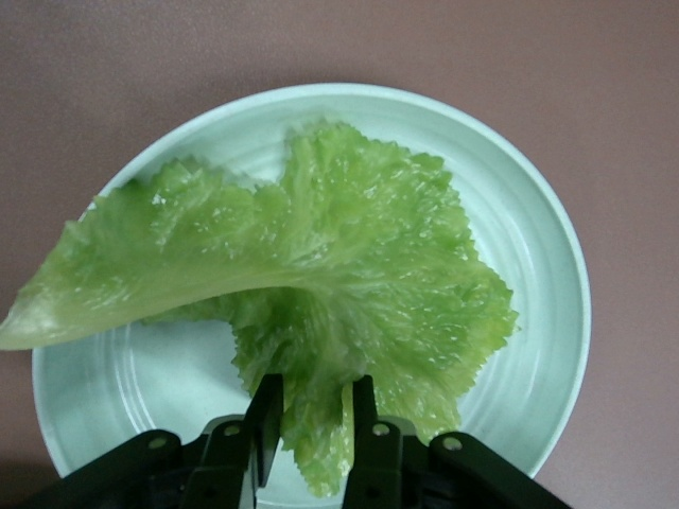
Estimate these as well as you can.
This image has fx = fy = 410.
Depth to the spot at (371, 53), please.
Approx. 0.148 meters.

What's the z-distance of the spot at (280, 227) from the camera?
Approx. 0.127 meters.

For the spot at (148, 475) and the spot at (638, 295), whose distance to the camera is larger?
The spot at (638, 295).

